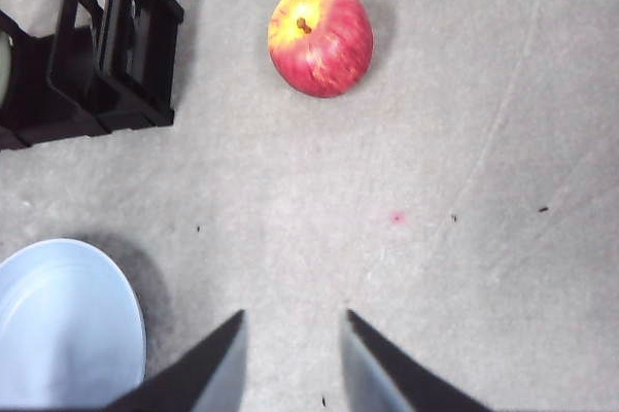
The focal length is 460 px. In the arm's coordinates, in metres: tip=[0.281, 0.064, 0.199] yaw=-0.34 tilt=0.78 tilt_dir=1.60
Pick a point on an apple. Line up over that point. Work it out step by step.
Apple: at (320, 39)
Going straight down, the gripper lands at: (391, 365)
Error right in the image ≈ -0.025 m
Error up in the image ≈ 0.205 m
Image right, in the arm's axes = (cos(yaw), sin(yaw)) = (cos(-0.34), sin(-0.34)) = (0.943, -0.333)
Image up, in the arm's axes = (-sin(yaw), cos(yaw)) = (0.333, 0.943)
Move = error right * image right + error up * image up = -0.025 * (0.943, -0.333) + 0.205 * (0.333, 0.943) = (0.045, 0.202) m
Goal = tip + move = (0.281, 0.064) + (0.045, 0.202) = (0.326, 0.266) m
Length of the move = sqrt(0.045^2 + 0.202^2) = 0.207 m
Lined up to begin with (within 0.02 m)? 0.207 >= 0.02, so no
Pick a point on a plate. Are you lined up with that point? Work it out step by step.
Plate: at (47, 327)
Going straight down, the gripper lands at: (391, 365)
Error right in the image ≈ -0.301 m
Error up in the image ≈ 0.035 m
Image right, in the arm's axes = (cos(yaw), sin(yaw)) = (cos(-0.34), sin(-0.34)) = (0.943, -0.333)
Image up, in the arm's axes = (-sin(yaw), cos(yaw)) = (0.333, 0.943)
Move = error right * image right + error up * image up = -0.301 * (0.943, -0.333) + 0.035 * (0.333, 0.943) = (-0.272, 0.133) m
Goal = tip + move = (0.281, 0.064) + (-0.272, 0.133) = (0.009, 0.197) m
Length of the move = sqrt((-0.272)^2 + 0.133^2) = 0.303 m
Lined up (within 0.02 m)? 0.303 >= 0.02, so no
